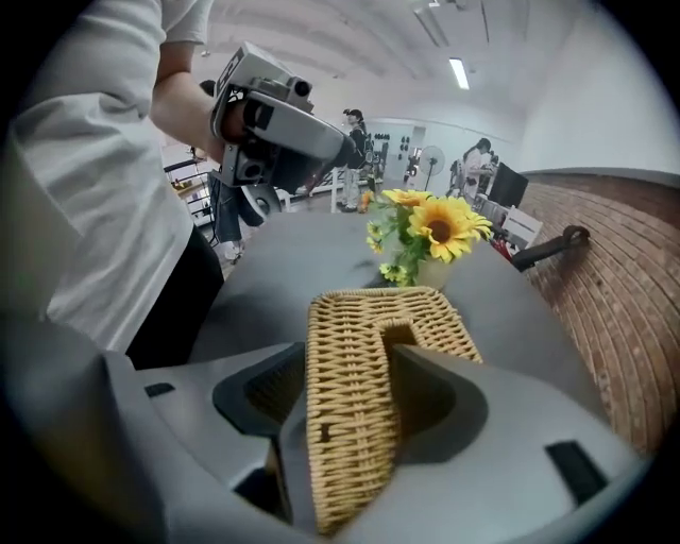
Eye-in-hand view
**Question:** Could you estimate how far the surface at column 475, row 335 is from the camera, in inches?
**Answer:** ~8.1 inches

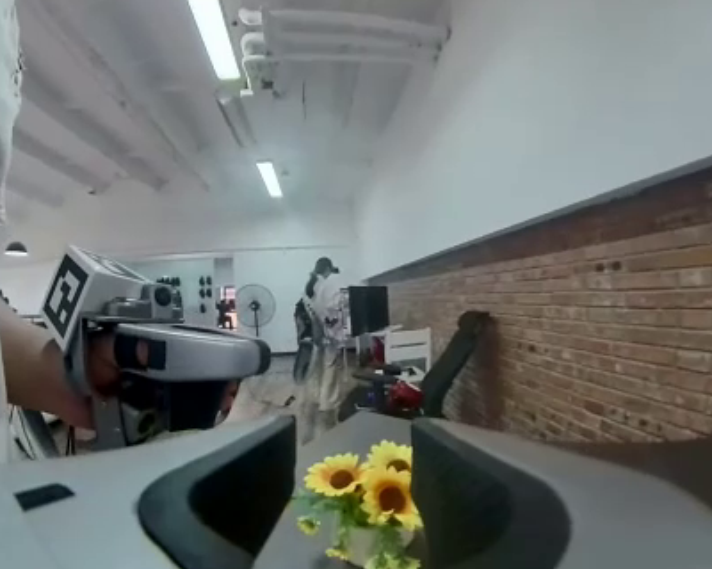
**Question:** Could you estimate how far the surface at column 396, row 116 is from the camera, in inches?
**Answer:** ~96.9 inches

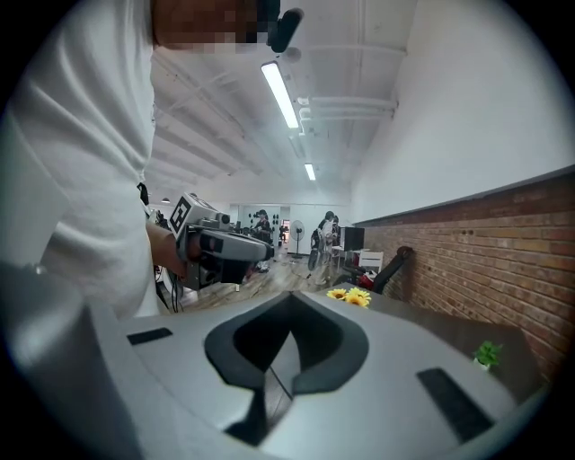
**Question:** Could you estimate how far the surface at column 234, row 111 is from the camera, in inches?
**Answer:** ~86.1 inches

